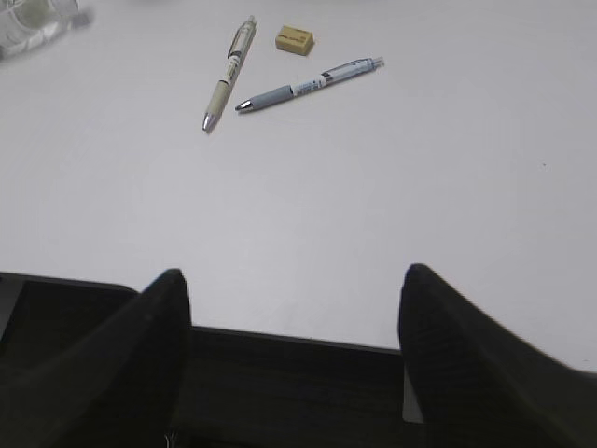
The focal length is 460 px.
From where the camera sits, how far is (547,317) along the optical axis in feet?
1.02

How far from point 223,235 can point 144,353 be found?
0.27 m

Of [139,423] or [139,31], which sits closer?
[139,423]

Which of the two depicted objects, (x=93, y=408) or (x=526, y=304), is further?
(x=526, y=304)

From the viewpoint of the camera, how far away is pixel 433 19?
45.1 centimetres

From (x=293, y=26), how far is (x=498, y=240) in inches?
11.26

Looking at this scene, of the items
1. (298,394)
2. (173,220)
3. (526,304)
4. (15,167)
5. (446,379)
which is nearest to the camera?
(446,379)

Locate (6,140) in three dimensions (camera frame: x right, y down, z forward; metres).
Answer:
(-0.271, -0.061, 0.426)

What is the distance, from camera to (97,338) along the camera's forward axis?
85 millimetres

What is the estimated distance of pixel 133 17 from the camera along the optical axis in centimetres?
49.1

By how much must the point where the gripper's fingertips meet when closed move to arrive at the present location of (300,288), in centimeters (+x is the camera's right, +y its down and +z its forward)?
(0.2, 3.5, 21.4)

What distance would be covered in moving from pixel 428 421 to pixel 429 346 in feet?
0.06

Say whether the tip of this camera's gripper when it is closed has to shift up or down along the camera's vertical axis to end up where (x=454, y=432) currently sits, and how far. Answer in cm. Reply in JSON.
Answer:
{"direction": "down", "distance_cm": 1.7}

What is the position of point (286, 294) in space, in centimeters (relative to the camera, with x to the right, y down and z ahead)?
(-1.0, 6.4, 33.3)

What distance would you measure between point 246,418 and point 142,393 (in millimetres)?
1017

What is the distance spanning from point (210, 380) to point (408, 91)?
87.2cm

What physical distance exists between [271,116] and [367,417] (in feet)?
2.63

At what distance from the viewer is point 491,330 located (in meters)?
0.09

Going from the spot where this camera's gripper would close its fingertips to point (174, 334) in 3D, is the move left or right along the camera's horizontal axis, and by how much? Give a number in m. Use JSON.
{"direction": "left", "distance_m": 0.028}

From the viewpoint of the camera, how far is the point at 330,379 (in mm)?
1017

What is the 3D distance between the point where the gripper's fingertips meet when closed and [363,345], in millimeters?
210

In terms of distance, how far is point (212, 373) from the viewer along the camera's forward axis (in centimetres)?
105.9

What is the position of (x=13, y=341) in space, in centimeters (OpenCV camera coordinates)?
(-71.0, 33.4, 114.3)

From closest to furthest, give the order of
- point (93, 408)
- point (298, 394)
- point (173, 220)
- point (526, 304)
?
point (93, 408) < point (526, 304) < point (173, 220) < point (298, 394)

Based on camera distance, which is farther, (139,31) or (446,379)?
(139,31)

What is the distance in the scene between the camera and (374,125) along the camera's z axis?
39.7 centimetres

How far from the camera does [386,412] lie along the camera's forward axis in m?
0.99
